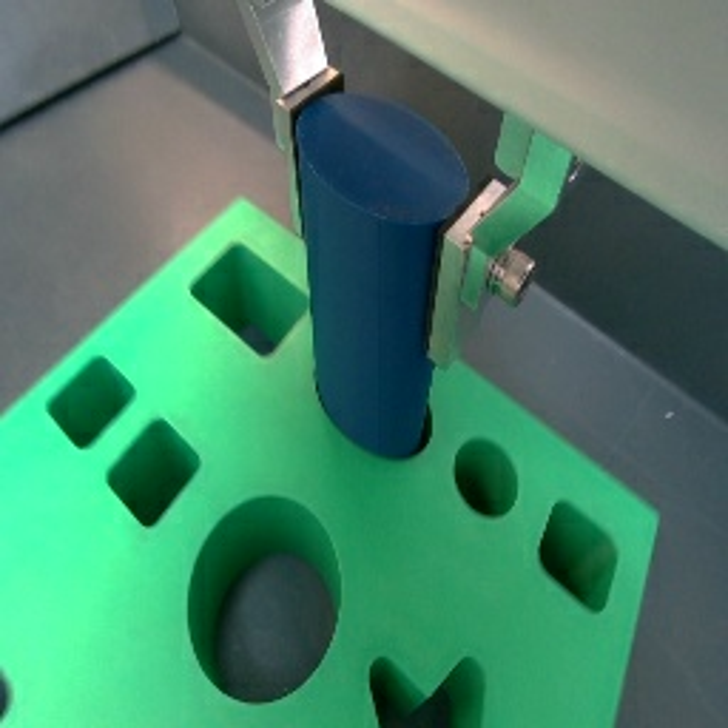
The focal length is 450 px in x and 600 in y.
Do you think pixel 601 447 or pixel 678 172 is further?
pixel 601 447

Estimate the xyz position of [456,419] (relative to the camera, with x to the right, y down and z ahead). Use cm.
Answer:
(4.3, 1.8, 19.1)

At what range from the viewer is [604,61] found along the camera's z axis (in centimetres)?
6.4

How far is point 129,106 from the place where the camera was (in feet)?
1.21

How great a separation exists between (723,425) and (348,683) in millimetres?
254

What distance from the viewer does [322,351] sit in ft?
0.52

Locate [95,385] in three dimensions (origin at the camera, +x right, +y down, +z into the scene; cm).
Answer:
(-11.8, 0.7, 19.9)

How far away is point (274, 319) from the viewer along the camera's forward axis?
25.1 cm

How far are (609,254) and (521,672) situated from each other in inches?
7.69

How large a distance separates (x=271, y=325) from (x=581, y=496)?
0.558 feet

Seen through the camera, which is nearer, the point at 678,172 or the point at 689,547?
the point at 678,172

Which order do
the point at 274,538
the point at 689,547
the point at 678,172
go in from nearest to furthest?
the point at 678,172 < the point at 274,538 < the point at 689,547

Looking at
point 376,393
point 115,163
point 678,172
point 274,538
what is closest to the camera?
point 678,172

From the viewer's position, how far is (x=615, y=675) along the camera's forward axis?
0.15 m

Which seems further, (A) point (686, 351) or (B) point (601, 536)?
(A) point (686, 351)

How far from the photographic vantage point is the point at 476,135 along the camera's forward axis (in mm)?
283

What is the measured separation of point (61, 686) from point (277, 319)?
0.15m

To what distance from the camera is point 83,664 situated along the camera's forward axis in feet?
0.46

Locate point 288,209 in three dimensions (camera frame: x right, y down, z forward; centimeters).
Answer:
(-4.9, -8.4, 32.2)

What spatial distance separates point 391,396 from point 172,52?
0.39 meters

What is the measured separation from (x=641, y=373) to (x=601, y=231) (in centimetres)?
7.2

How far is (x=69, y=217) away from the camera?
305mm

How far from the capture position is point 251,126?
0.36 m
